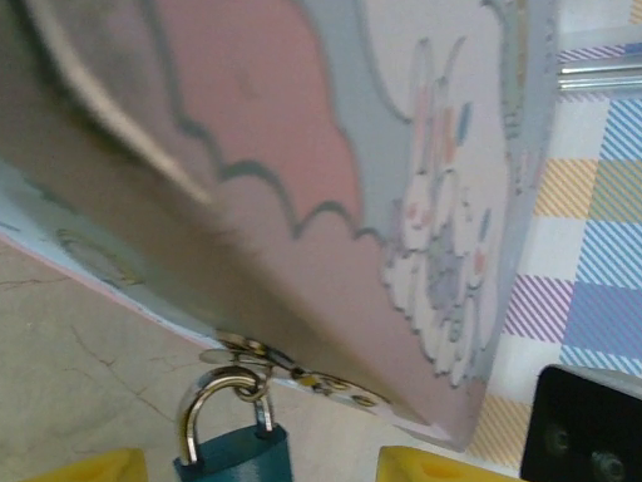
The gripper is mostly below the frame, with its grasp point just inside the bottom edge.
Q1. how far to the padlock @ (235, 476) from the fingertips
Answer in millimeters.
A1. 8 mm

